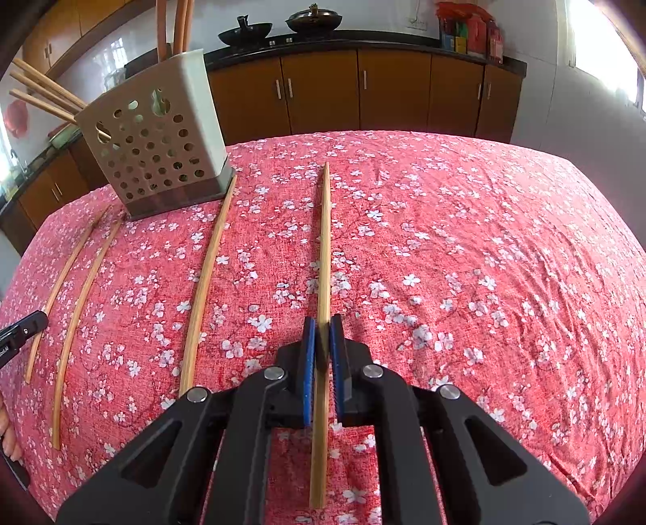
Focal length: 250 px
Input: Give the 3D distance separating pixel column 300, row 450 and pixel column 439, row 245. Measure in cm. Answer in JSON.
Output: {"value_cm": 15.7}
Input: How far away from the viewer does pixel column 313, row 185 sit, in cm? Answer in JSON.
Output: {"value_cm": 22.4}
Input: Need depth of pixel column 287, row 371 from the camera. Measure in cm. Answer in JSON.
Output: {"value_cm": 8.0}
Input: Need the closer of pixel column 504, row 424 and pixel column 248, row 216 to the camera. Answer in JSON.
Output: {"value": "pixel column 504, row 424"}
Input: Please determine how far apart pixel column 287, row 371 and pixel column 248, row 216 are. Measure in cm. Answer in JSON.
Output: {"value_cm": 15.2}
